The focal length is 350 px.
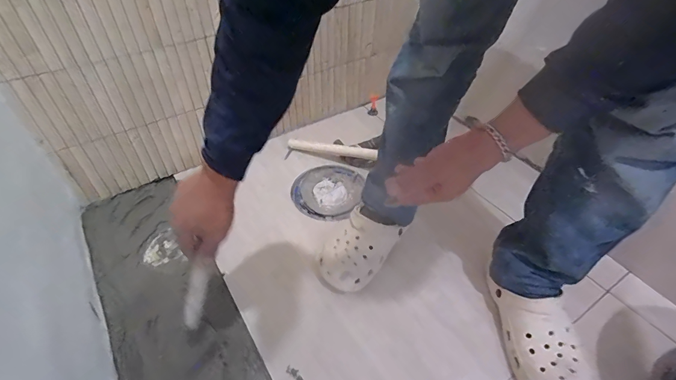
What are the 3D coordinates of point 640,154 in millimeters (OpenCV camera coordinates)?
(320, -38, 381)

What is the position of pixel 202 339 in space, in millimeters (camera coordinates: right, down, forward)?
(-237, 260, 604)

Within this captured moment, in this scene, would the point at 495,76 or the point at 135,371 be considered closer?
the point at 135,371

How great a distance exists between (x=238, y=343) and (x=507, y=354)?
45.5 cm

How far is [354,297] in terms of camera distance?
65.0 centimetres

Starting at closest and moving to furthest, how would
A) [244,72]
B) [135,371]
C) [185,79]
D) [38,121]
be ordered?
[244,72]
[135,371]
[38,121]
[185,79]

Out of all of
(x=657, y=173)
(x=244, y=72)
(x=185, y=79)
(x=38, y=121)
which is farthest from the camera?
(x=185, y=79)

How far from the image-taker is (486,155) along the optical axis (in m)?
0.39

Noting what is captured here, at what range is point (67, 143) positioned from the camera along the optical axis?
2.273 feet

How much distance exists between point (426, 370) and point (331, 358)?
15.7cm

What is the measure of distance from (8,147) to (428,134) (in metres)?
0.76

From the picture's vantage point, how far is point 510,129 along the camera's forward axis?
14.86 inches

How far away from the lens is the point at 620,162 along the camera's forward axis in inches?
15.84

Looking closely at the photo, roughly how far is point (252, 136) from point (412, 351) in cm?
45.2

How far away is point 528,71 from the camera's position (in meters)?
0.81

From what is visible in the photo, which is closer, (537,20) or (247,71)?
(247,71)

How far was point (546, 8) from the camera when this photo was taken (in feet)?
2.54

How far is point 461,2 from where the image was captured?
1.555 feet

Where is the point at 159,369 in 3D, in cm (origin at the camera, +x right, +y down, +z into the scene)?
(-28.9, 28.9, 55.6)

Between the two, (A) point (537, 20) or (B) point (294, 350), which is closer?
(B) point (294, 350)

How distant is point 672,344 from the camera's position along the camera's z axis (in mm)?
634

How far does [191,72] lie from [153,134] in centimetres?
16.9

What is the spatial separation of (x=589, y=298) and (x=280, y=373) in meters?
0.60
